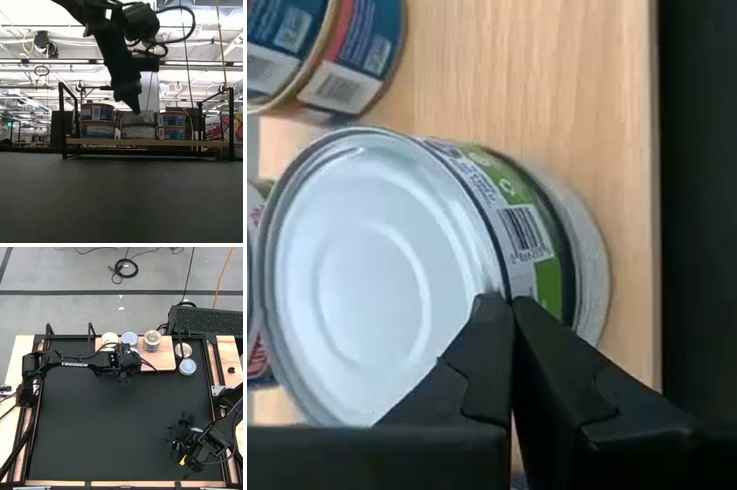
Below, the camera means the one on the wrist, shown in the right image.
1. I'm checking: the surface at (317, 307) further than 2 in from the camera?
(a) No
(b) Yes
b
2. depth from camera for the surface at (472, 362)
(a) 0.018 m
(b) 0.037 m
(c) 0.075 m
c
